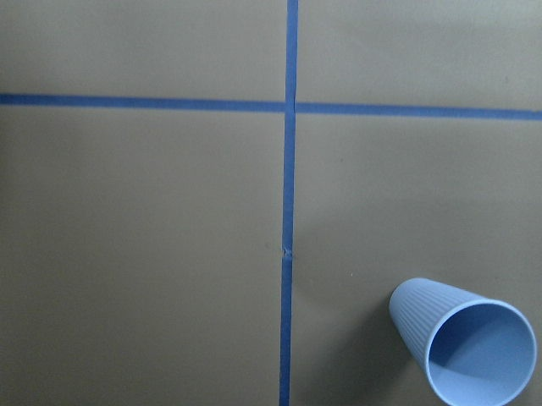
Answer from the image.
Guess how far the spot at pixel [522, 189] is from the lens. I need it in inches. 15.2 inches
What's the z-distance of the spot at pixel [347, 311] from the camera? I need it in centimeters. 38.1 centimeters
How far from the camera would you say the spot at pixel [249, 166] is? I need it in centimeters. 36.5 centimeters
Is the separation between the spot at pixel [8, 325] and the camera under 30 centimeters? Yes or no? No
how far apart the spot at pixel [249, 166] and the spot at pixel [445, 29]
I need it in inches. 8.9 inches
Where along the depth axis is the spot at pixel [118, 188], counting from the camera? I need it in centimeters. 35.8 centimeters
